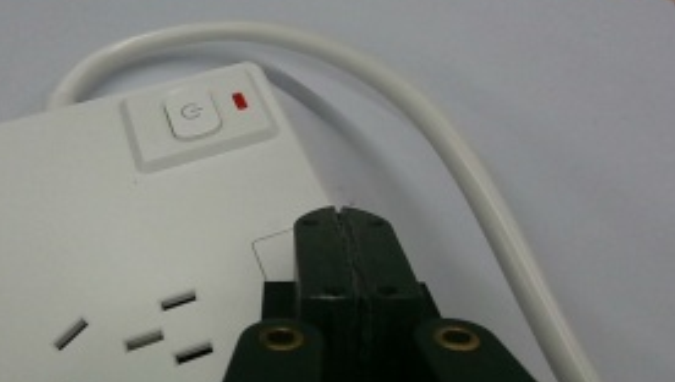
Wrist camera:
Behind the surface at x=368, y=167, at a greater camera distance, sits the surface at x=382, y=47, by 3.5 centimeters.
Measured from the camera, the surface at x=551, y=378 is 13.2 centimeters away.
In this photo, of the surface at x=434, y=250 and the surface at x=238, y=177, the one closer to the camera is the surface at x=238, y=177.
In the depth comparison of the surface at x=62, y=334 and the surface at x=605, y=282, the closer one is the surface at x=62, y=334.
